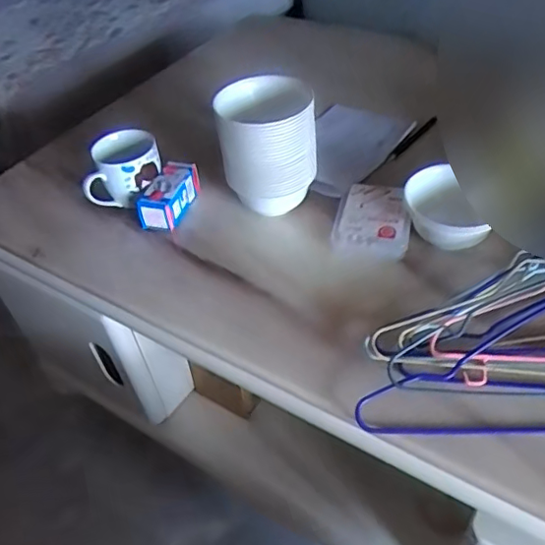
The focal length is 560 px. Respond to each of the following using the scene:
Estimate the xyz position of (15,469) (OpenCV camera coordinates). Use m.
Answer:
(-0.470, 0.361, 1.026)

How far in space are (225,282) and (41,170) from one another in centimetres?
36.4

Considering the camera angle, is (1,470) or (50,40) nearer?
(1,470)

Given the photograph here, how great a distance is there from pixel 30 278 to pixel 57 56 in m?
0.623

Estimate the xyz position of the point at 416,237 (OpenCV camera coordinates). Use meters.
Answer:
(0.171, -0.041, 0.666)

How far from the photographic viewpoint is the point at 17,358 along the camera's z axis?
1.139 m

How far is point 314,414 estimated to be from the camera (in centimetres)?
54.5

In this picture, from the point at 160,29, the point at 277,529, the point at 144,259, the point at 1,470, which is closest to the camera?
the point at 144,259

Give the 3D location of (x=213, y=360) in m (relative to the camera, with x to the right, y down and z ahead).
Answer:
(-0.063, 0.095, 0.607)

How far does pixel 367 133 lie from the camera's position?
0.830 meters

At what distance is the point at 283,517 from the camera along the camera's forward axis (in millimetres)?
885

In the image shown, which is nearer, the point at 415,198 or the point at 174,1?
the point at 415,198

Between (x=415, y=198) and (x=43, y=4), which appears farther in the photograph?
(x=43, y=4)

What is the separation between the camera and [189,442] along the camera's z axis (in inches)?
36.68

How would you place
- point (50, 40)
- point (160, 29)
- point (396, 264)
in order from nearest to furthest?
point (396, 264), point (50, 40), point (160, 29)

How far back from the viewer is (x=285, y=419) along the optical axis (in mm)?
893

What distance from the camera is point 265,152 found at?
24.47 inches

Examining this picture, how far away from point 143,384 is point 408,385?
0.440 m

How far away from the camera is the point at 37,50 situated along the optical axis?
1.169 m

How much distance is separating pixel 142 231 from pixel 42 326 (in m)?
0.279

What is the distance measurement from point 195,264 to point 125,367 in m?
0.219

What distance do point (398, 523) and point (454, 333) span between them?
15.93 inches

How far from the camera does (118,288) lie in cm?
67.3
